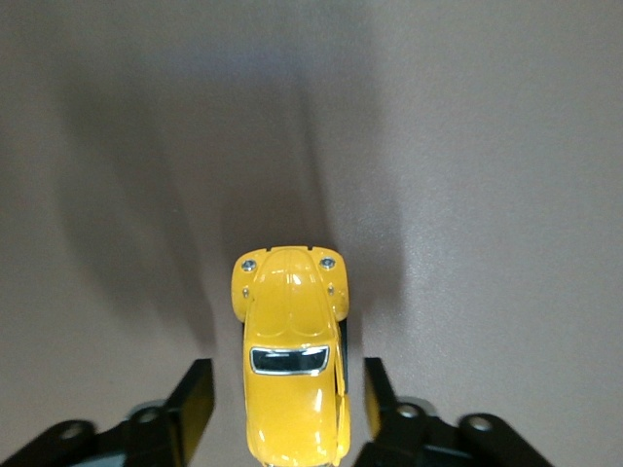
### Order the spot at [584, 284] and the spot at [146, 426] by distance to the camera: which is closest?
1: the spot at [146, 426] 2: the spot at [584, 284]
1

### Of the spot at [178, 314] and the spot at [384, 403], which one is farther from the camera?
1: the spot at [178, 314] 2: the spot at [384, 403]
1

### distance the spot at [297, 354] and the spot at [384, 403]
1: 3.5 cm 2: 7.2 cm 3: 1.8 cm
1

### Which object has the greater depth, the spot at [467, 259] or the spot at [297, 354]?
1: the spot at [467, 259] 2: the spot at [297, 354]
1

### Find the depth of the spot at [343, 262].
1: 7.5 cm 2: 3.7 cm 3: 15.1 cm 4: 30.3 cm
3

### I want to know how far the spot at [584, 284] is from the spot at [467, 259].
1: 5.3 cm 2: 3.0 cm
1

